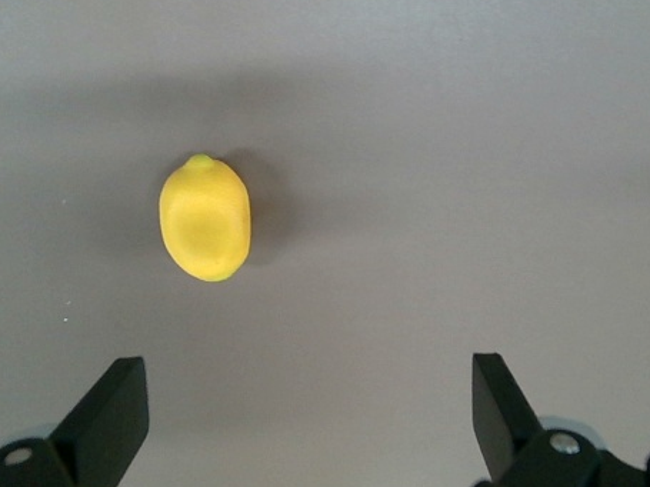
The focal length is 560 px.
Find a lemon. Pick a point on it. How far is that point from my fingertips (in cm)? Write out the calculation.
Where the fingertips would meet: at (310, 364), depth ~ 16.4 cm
Lemon: at (205, 204), depth ~ 36.2 cm
Ahead = object depth - fingertip depth = 36.2 - 16.4 = 19.8 cm
Right of the fingertips ~ -8.2 cm
Down from the fingertips ~ -3.3 cm
Distance = sqrt(ahead**2 + right**2 + down**2) = sqrt(19.8**2 + (-8.2)**2 + (-3.3)**2) = 21.7 cm
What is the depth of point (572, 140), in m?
0.414
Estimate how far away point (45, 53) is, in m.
0.389
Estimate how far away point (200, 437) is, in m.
0.464
